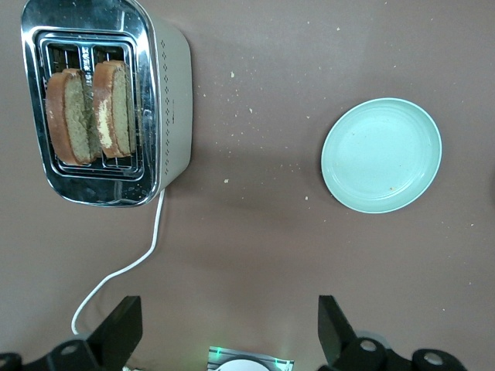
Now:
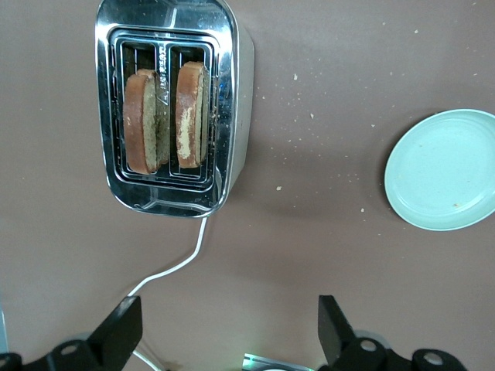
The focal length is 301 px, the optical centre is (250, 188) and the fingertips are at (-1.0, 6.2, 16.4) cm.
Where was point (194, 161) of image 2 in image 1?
[118, 151]
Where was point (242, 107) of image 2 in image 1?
[172, 102]
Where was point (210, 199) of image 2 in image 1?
[143, 187]
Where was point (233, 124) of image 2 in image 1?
[158, 116]
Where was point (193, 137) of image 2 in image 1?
[112, 127]
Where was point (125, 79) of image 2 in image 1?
[51, 77]
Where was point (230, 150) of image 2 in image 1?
[157, 140]
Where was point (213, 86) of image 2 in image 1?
[136, 82]
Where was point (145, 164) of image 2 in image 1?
[72, 155]
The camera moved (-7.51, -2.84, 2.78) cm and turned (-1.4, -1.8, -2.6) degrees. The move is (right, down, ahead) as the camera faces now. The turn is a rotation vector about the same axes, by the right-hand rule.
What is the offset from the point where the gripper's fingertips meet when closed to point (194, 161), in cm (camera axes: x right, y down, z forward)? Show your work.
Same point in image 1: (118, 151)
Lens distortion: small
Corrected for the turn = (118, 151) rotated by (1.4, 1.8, 2.6) degrees = (131, 138)
Disparity in x = 131 - 194 = -63 px
Pixels from centre = 131 - 250 = -119 px
Depth = (focal length * move right - pixels from centre * move ahead) / disparity = (301 * (-7.51) - (-119) * 2.78) / (-63) = (-2260.51 - (-330.82)) / (-63) = -1929.69 / (-63) = 30.6 cm
Right of the camera = (x - centre x) * depth / focal length = (194 - 250) * 30.6 / 301 = -5.7 cm
Down from the camera = (y - centre y) * depth / focal length = (161 - 188) * 30.6 / 301 = -2.7 cm
Offset = (right, down, depth) - fingertips = (-5.7, -2.7, 30.6) - (-1.0, 6.2, 16.4) = (-4.7, -8.9, 14.2) cm
Would closing now pinch that exact spot? no
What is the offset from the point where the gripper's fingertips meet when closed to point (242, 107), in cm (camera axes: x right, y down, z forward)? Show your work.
Same point in image 1: (172, 102)
Lens distortion: small
Corrected for the turn = (172, 102) rotated by (1.4, 1.8, 2.6) degrees = (186, 91)
Disparity in x = 186 - 242 = -56 px
Pixels from centre = 186 - 250 = -64 px
Depth = (focal length * move right - pixels from centre * move ahead) / disparity = (301 * (-7.51) - (-64) * 2.78) / (-56) = (-2260.51 - (-177.92)) / (-56) = -2082.59 / (-56) = 37.2 cm
Right of the camera = (x - centre x) * depth / focal length = (242 - 250) * 37.2 / 301 = -1.0 cm
Down from the camera = (y - centre y) * depth / focal length = (107 - 188) * 37.2 / 301 = -10.0 cm
Offset = (right, down, depth) - fingertips = (-1.0, -10.0, 37.2) - (-1.0, 6.2, 16.4) = (0.0, -16.2, 20.8) cm
Would closing now pinch that exact spot? no
